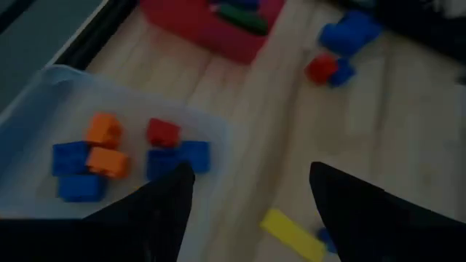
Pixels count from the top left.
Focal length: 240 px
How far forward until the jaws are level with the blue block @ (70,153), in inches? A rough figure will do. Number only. 4
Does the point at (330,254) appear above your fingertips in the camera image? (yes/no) No.
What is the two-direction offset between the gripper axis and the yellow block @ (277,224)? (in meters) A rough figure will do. right 0.04, down 0.12
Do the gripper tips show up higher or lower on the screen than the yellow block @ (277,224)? Higher.
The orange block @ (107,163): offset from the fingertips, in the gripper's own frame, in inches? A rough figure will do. left 5, down 2, forward 4
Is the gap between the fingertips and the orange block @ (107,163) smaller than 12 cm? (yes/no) No.
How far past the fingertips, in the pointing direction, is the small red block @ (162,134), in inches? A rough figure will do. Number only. 5
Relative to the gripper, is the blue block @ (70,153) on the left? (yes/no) Yes.
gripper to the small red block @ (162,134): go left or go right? left
